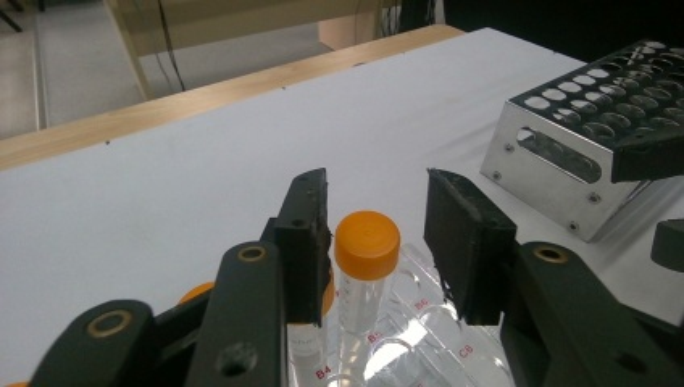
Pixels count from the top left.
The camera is 20.6 cm above the table.
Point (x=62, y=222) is 0.0 cm above the table.
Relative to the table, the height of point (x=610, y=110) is 7.4 cm.
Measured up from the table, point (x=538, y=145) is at 4.7 cm.
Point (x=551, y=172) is 3.8 cm above the table.
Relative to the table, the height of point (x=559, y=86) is 7.4 cm.
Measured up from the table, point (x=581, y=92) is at 7.4 cm.
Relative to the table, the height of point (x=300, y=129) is 0.0 cm.
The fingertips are 12.2 cm off the table.
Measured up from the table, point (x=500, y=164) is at 2.1 cm.
